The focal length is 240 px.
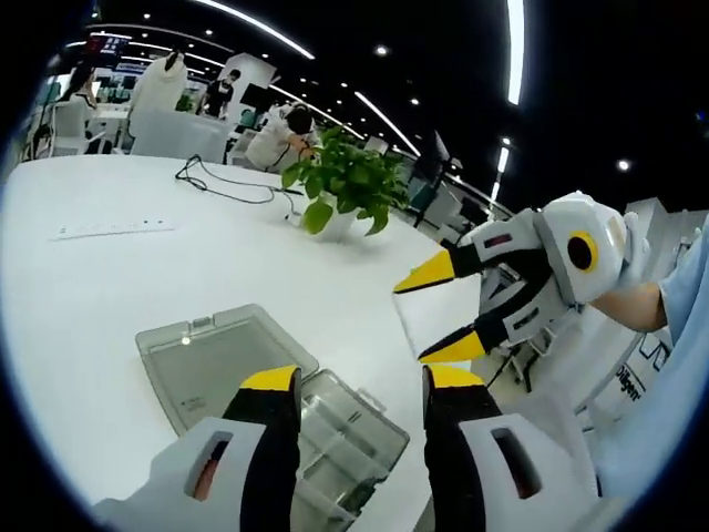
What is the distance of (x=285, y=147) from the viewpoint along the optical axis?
1514mm

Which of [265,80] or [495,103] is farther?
[265,80]

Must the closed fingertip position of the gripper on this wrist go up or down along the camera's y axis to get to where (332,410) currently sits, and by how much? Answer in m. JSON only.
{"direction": "down", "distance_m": 0.090}

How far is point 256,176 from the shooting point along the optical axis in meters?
0.938

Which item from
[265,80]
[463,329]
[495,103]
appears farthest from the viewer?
[265,80]

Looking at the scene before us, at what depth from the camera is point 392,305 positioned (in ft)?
1.704

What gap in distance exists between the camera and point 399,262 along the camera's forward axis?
32.55 inches

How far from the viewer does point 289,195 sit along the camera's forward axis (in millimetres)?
897

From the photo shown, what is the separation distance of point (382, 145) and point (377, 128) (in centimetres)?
65.4

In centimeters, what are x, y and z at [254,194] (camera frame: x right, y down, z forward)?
(-36.4, -24.1, 72.2)

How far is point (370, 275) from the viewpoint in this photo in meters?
0.601

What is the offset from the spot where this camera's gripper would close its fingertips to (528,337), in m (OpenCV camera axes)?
(0.125, -0.003, 0.022)

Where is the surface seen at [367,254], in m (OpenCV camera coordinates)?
(0.023, -0.032, 0.738)

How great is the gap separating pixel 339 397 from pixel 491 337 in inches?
6.17

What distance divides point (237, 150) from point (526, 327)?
2.958 metres

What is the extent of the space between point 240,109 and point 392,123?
3.474m

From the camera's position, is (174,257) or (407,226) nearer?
(174,257)

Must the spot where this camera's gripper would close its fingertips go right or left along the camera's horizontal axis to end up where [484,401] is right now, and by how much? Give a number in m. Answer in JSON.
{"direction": "right", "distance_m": 0.042}

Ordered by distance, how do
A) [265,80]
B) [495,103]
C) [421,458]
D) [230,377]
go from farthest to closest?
[265,80] > [495,103] > [421,458] > [230,377]

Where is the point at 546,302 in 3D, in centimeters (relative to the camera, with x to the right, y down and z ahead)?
(14.5, 2.9, 13.7)

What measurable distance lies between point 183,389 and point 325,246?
520 millimetres

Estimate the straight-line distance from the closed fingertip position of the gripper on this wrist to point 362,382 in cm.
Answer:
19.6

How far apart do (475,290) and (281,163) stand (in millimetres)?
1575

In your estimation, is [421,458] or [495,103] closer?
[421,458]

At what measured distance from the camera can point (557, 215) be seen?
118 millimetres

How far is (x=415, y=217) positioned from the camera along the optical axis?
1.986m

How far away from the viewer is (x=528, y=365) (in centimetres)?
198.6
